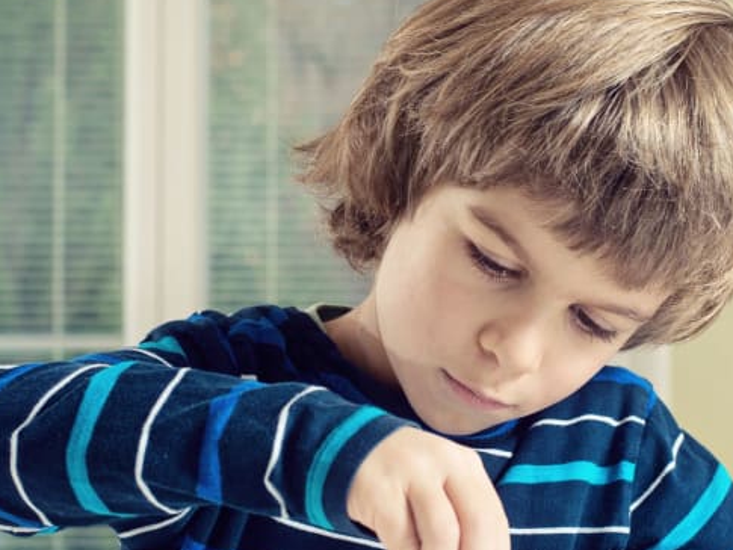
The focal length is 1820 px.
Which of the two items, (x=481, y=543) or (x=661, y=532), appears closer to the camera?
(x=481, y=543)

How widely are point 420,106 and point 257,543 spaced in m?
0.32

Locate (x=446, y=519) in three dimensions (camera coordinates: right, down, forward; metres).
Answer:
(0.03, 0.10, 0.75)

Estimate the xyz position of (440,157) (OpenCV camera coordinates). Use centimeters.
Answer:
(5, -7, 115)

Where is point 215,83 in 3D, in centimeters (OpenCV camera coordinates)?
(-38, -49, 468)

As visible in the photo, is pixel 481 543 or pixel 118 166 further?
pixel 118 166

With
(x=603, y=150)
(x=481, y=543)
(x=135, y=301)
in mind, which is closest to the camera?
(x=481, y=543)

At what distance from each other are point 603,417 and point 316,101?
3385mm

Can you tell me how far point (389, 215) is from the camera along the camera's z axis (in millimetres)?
1257

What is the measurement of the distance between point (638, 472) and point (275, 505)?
0.52 meters

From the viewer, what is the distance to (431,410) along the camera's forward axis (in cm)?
124

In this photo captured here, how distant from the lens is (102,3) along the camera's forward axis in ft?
15.4

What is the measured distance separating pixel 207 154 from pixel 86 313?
504 mm

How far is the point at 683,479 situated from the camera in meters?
1.30

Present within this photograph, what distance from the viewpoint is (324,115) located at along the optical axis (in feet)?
15.3

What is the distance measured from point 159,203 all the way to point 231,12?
0.52m

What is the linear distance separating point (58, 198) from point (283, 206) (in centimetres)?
57

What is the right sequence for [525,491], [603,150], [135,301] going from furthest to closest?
1. [135,301]
2. [525,491]
3. [603,150]

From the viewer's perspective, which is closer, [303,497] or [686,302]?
[303,497]

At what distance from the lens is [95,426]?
93 centimetres

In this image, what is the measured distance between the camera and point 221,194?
15.2ft

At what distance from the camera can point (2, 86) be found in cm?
466

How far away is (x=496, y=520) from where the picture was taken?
2.51 feet
